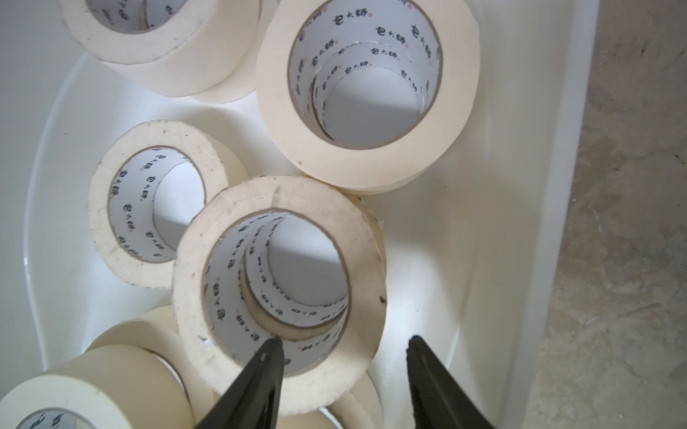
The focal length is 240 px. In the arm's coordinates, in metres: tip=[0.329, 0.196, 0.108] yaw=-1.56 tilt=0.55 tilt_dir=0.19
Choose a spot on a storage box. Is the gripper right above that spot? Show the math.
Storage box: at (520, 186)
Where the gripper would land: (349, 325)
Offset right in the image ~ 0.081 m
Offset up in the image ~ 0.064 m
Image right, in the arm's axes = (cos(yaw), sin(yaw)) = (cos(-1.56), sin(-1.56)) = (0.011, -1.000)
Image up, in the arm's axes = (-sin(yaw), cos(yaw)) = (1.000, 0.011)
Move = offset right * image right + offset up * image up = 0.081 * (0.011, -1.000) + 0.064 * (1.000, 0.011) = (0.065, -0.080) m
Goal = tip + move = (0.329, 0.196) + (0.065, -0.080) = (0.394, 0.116) m
Length of the move = sqrt(0.065**2 + (-0.080)**2) = 0.103 m
Lined up (within 0.02 m)? 0.103 >= 0.02, so no
